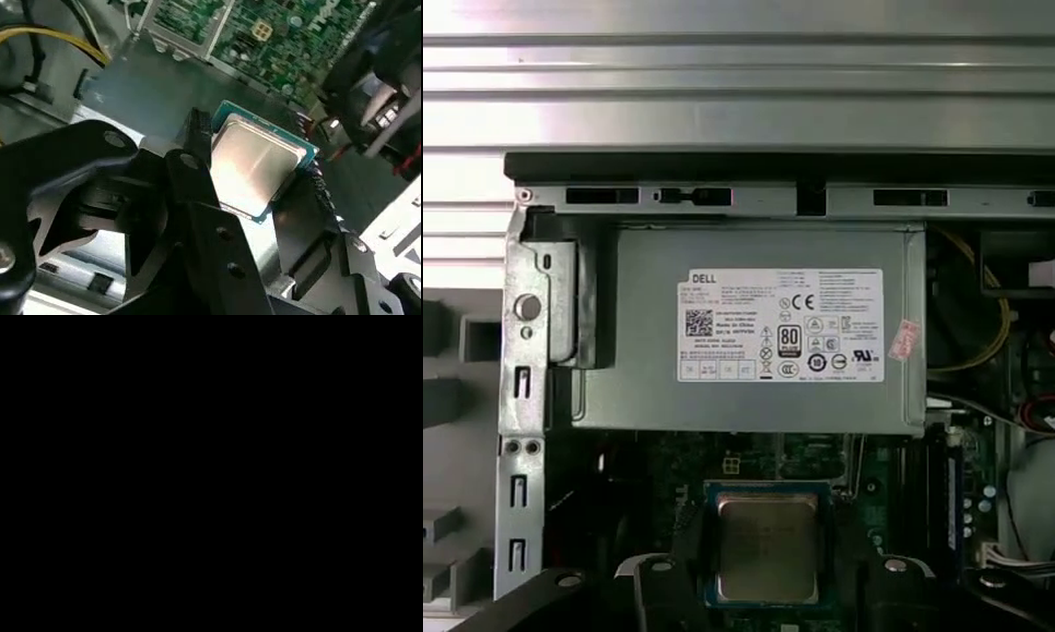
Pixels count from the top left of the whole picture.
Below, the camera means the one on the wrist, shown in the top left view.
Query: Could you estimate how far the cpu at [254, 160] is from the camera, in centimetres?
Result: roughly 14.8cm
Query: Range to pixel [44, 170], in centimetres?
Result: roughly 8.7cm
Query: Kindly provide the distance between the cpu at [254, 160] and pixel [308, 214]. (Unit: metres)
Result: roughly 0.027m
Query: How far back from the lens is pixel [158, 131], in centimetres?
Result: roughly 20.0cm
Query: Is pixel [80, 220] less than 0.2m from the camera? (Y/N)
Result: Y
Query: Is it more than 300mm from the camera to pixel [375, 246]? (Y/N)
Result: N
